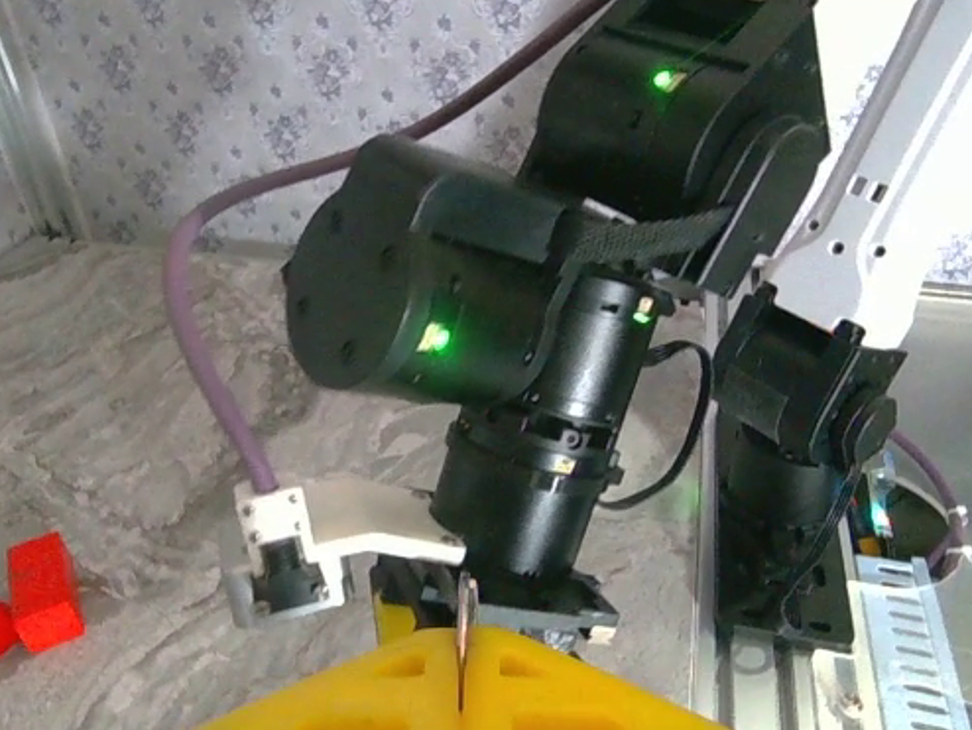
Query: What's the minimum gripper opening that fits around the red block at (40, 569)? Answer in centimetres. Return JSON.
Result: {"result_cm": 3.3}
